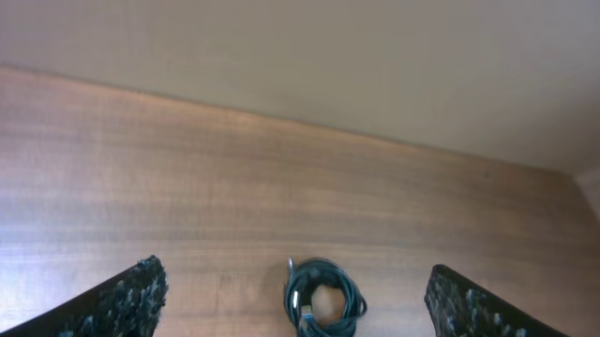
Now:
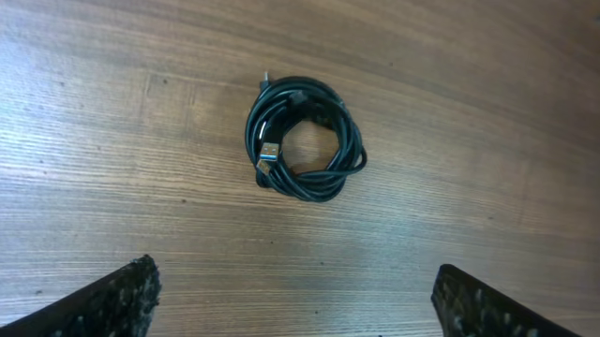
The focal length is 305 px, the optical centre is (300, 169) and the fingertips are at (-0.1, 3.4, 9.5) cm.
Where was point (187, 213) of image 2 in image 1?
out of view
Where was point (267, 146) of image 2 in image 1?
[304, 308]
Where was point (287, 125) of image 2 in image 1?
[310, 292]
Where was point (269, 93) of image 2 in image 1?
[296, 273]
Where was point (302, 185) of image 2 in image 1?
[329, 333]
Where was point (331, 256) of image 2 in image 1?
out of view
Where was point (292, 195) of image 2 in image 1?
out of view
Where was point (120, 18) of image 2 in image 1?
[201, 244]
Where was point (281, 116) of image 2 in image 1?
[306, 286]
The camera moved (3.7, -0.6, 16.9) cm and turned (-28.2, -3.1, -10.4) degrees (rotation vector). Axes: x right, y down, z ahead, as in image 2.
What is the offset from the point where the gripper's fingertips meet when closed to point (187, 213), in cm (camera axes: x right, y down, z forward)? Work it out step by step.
Same point in image 1: out of view, so can't triangulate
Depth by eye ≈ 26.5 cm
Right of the camera = (x - centre x) · depth / focal length = (187 - 300) · 26.5 / 305 = -9.8 cm
Down from the camera = (y - centre y) · depth / focal length = (213 - 169) · 26.5 / 305 = 3.8 cm
From the fingertips = (right, down, depth) - fingertips = (-9.8, 3.8, 26.5) - (-0.1, 3.4, 9.5) = (-9.7, 0.4, 17.0) cm
Between the fingers? no
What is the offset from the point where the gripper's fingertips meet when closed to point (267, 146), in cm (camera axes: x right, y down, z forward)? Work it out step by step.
Same point in image 1: (304, 308)
Lens distortion: small
Without the rotation = (304, 308) rotated by (28.2, 3.1, 10.4) degrees = (310, 150)
Parallax in x = 310 - 267 = 43 px
Pixels from centre = 310 - 300 = 10 px
Depth = (focal length · move right - pixels from centre · move ahead) / parallax = (305 · 3.7 - 10 · 16.9) / 43 = (1128.5 - 169) / 43 = 959.5 / 43 = 22.3 cm
Right of the camera = (x - centre x) · depth / focal length = (267 - 300) · 22.3 / 305 = -2.4 cm
Down from the camera = (y - centre y) · depth / focal length = (146 - 169) · 22.3 / 305 = -1.7 cm
From the fingertips = (right, down, depth) - fingertips = (-2.4, -1.7, 22.3) - (-0.1, 3.4, 9.5) = (-2.3, -5.1, 12.8) cm
Between the fingers? no
